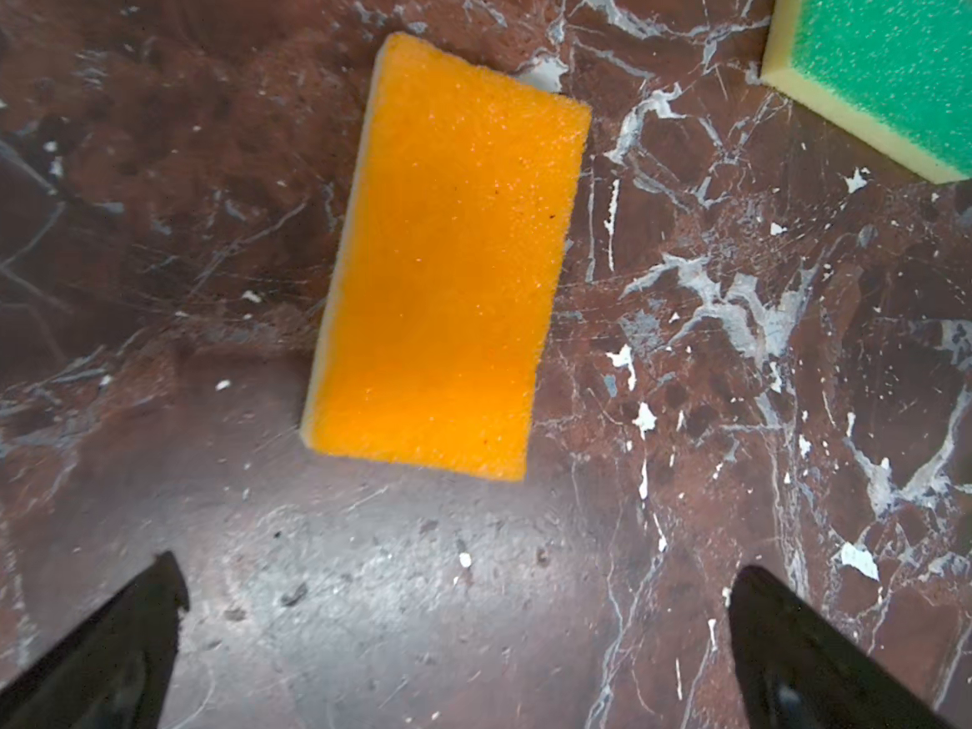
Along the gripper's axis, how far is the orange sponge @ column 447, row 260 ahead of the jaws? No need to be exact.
9 cm

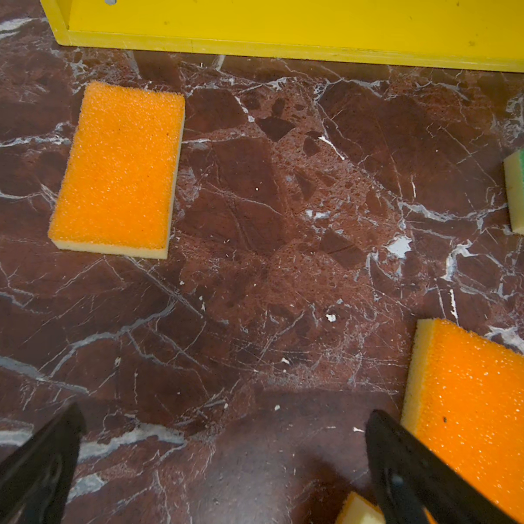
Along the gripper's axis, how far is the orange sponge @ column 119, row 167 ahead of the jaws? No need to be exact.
13 cm

